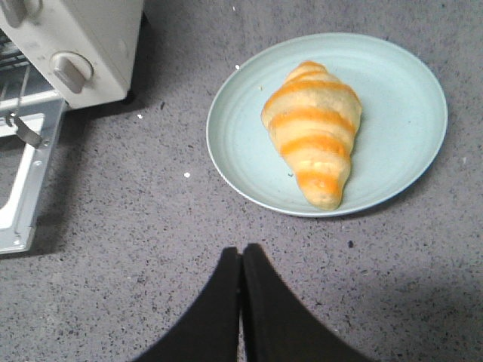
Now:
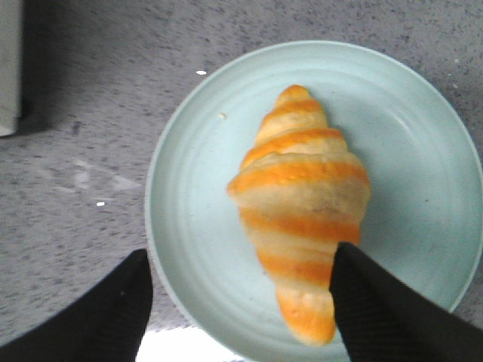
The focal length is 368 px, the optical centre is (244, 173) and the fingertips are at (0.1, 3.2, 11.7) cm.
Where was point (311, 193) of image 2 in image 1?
[315, 94]
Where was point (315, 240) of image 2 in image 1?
[319, 122]
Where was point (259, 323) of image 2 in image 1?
[286, 204]
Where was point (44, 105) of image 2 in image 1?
[143, 95]
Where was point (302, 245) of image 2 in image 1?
[310, 127]
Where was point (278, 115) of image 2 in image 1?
[296, 69]
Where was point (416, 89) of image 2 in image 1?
[391, 54]
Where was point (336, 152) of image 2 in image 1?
[334, 80]
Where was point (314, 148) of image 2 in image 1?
[318, 77]
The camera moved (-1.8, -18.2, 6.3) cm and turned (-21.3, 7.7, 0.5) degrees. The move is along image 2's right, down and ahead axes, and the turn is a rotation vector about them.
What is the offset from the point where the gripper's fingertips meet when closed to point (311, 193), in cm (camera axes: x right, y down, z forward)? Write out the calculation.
Same point in image 1: (315, 94)
Lens distortion: small
Corrected for the turn = (315, 94) rotated by (21.3, -7.7, -0.5) degrees = (270, -67)
Shift in y = -67 - 193 = -260 px
Pixels from centre = -67 - 173 = -240 px
Depth = (focal length * move down - pixels from centre * move ahead) / shift = (368 * (-18.2) - (-240) * 6.3) / (-260) = (-6697.6 - (-1512)) / (-260) = -5185.6 / (-260) = 19.9 cm
Right of the camera = (x - centre x) * depth / focal length = (311 - 244) * 19.9 / 368 = 3.6 cm
Down from the camera = (y - centre y) * depth / focal length = (193 - 173) * 19.9 / 368 = 1.1 cm
From the fingertips = (right, down, depth) - fingertips = (3.6, 1.1, 19.9) - (0.1, 3.2, 11.7) = (3.5, -2.1, 8.2) cm
Between the fingers? no
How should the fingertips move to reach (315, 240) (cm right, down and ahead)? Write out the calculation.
Same point in image 1: (319, 122)
Lens distortion: small
Corrected for the turn = (319, 122) rotated by (21.3, -7.7, -0.5) degrees = (273, -31)
Shift in y = -31 - 240 = -271 px
Pixels from centre = -31 - 173 = -204 px
Depth = (focal length * move down - pixels from centre * move ahead) / shift = (368 * (-18.2) - (-204) * 6.3) / (-271) = (-6697.6 - (-1285.2)) / (-271) = -5412.4 / (-271) = 20.0 cm
Right of the camera = (x - centre x) * depth / focal length = (315 - 244) * 20.0 / 368 = 3.9 cm
Down from the camera = (y - centre y) * depth / focal length = (240 - 173) * 20.0 / 368 = 3.6 cm
From the fingertips = (right, down, depth) - fingertips = (3.9, 3.6, 20.0) - (0.1, 3.2, 11.7) = (3.8, 0.4, 8.3) cm
Between the fingers? no
